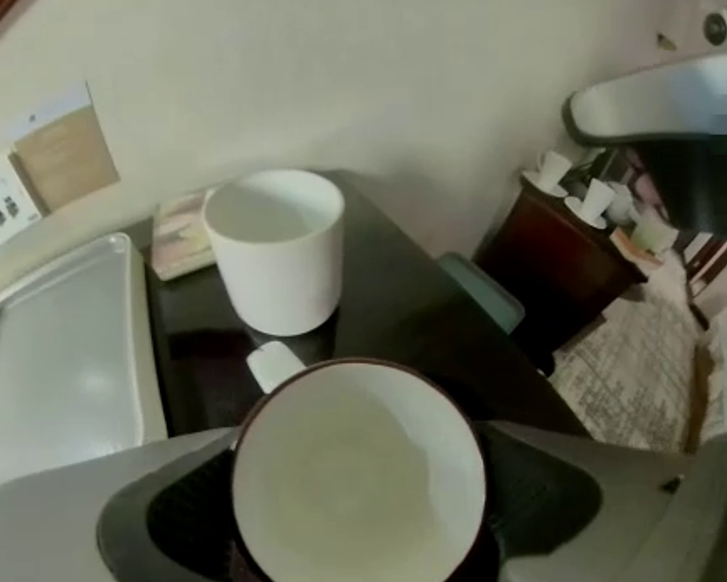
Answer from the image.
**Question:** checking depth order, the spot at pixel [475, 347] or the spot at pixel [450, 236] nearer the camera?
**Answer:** Looks like the spot at pixel [475, 347].

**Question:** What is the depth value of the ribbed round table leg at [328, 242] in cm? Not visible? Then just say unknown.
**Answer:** unknown

